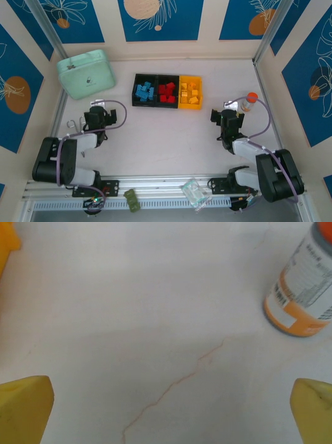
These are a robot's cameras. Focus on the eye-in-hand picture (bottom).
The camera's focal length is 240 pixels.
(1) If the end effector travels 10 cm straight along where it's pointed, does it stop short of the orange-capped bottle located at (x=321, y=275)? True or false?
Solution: False.
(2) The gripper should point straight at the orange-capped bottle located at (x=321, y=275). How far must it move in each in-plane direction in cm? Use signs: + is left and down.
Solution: [-9.8, -1.8]
